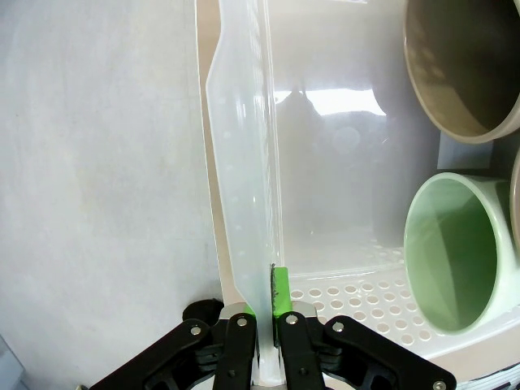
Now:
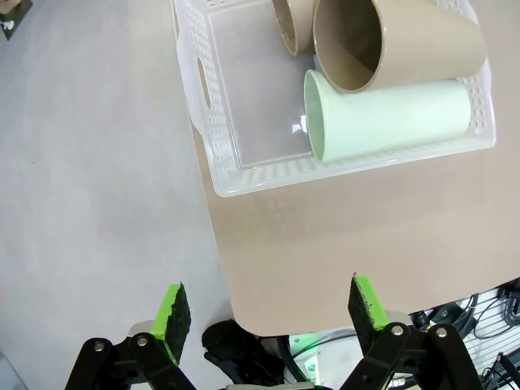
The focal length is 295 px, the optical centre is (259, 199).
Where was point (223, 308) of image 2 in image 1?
[208, 287]
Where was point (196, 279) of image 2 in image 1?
[182, 256]
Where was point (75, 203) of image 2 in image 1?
[58, 163]
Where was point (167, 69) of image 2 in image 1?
[173, 23]
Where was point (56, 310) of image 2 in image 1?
[35, 270]
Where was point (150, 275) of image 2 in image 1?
[134, 246]
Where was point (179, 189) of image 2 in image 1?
[172, 160]
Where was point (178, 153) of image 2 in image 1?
[175, 121]
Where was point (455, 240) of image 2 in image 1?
[494, 337]
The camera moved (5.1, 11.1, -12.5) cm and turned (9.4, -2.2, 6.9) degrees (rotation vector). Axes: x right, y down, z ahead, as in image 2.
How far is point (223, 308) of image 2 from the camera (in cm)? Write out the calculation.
Match in image 1: (208, 287)
Lens distortion: too large to triangulate
Depth by eye ≈ 137.7 cm
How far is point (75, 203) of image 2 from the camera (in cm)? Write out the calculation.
Match in image 1: (58, 163)
Lens distortion: too large to triangulate
Depth by eye ≈ 129.6 cm
